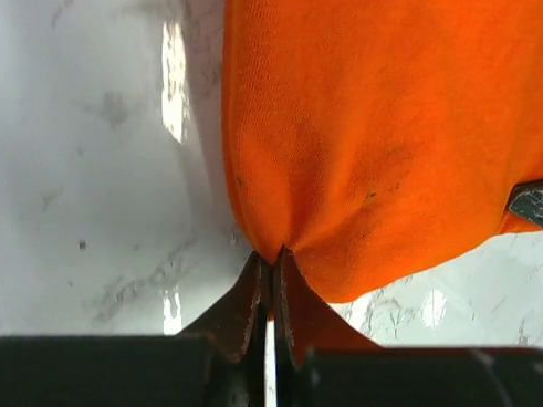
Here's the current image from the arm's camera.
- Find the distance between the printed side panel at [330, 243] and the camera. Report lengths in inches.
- not in the image
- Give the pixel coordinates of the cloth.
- [403, 105]
